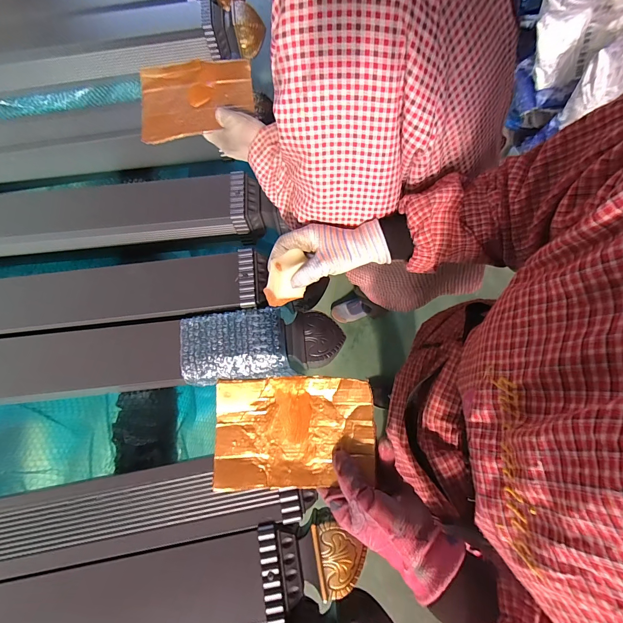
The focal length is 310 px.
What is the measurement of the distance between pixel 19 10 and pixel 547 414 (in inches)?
50.56

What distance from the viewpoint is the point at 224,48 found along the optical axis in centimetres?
76.4

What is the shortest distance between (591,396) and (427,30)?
12.04 inches

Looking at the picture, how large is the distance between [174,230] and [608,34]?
1.768 m

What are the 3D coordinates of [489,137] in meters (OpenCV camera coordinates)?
(0.227, -0.221, 0.395)

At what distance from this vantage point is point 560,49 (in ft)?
3.996

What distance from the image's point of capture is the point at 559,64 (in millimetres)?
1256

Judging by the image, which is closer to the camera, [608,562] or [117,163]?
[608,562]

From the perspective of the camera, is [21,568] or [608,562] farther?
[21,568]

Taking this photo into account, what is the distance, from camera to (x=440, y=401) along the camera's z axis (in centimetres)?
34.1

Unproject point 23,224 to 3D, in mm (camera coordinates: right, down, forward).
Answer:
(-534, -161, 575)

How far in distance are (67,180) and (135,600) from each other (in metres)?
0.792

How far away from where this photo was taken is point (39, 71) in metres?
0.757

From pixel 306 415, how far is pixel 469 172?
0.370 m

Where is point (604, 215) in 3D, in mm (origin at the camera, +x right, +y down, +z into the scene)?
(176, -57, 186)

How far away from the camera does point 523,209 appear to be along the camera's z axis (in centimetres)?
30.4

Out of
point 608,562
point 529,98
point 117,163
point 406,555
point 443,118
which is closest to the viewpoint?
point 608,562

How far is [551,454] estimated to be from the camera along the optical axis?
0.577 ft

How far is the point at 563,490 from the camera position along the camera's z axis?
0.166 m

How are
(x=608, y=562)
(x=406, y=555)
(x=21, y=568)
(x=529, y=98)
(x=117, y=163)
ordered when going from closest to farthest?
(x=608, y=562), (x=406, y=555), (x=21, y=568), (x=117, y=163), (x=529, y=98)

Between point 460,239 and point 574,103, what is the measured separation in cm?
141.2

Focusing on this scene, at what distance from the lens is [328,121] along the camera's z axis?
305 mm

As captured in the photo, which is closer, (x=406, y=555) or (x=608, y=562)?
(x=608, y=562)
